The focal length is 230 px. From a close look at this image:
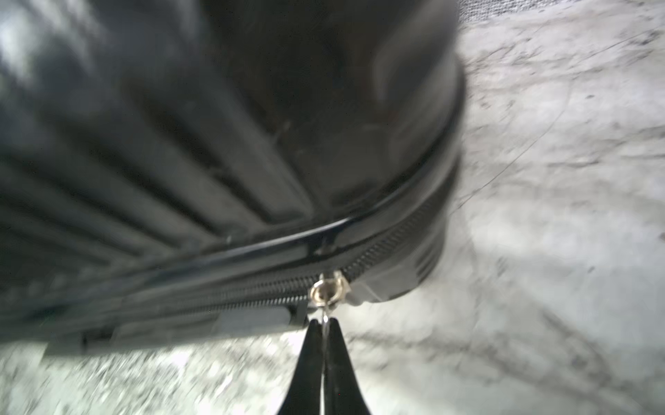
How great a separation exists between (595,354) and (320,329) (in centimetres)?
16.1

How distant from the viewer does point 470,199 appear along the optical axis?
19.7cm

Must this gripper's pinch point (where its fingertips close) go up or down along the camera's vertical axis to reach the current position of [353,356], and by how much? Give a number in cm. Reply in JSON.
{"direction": "down", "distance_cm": 5.7}

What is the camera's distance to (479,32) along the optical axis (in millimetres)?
296

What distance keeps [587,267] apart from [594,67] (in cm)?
18.4

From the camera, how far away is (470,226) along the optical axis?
0.612 feet

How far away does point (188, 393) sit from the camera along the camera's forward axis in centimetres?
20.9

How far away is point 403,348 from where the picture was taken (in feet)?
0.538

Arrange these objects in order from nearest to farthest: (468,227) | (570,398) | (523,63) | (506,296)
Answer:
(570,398), (506,296), (468,227), (523,63)

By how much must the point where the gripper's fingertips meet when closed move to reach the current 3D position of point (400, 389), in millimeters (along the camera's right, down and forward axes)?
(50, 65, 59)

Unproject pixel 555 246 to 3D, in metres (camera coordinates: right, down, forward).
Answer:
(0.159, 0.029, 0.159)

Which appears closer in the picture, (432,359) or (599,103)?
(432,359)

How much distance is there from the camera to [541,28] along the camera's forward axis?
10.23 inches

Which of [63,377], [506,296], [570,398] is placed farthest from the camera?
[63,377]

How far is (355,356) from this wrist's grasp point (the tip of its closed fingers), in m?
0.099

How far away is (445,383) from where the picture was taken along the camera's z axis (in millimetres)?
147

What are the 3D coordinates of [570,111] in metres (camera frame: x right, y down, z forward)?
(0.213, -0.073, 0.201)

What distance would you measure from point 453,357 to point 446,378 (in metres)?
0.013

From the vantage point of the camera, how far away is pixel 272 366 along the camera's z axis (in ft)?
0.631

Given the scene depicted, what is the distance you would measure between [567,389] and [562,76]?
24.5cm

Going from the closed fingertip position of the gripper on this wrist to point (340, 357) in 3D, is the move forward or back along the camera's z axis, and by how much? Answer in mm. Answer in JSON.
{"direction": "back", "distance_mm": 22}

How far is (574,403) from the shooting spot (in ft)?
0.406

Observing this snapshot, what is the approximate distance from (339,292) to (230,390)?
17.2 centimetres

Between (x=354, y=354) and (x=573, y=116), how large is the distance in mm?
259

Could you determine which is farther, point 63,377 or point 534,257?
point 63,377

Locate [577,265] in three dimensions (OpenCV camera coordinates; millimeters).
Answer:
(164, 39, 150)
